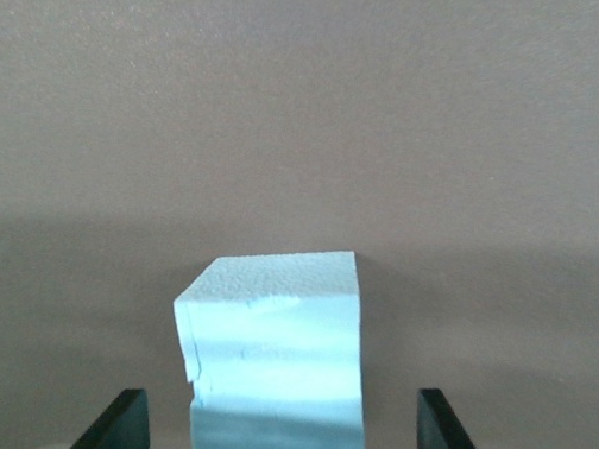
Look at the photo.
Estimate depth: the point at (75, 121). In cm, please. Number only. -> 19
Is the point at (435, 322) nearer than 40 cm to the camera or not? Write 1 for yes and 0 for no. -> 1
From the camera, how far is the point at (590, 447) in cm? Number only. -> 21
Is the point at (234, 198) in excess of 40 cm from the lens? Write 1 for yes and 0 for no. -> 0
